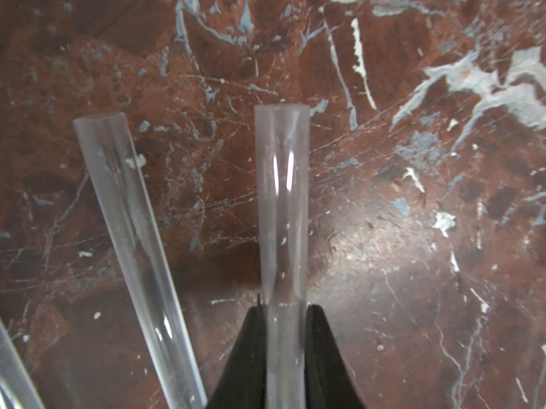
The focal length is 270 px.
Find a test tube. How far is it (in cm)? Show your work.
Position in the image: (113, 164)
Endpoints: (121, 269), (165, 255)
Size in pixels = sqrt((165 - 121)^2 + (269 - 255)^2) = 46 px
Real size ≈ 1.8 cm
Distance from the camera = focal length * real size / size in pixels = 270 * 1.8 / 46 = 10.6 cm
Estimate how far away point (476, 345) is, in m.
0.13
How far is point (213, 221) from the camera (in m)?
0.11
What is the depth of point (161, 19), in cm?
9.5
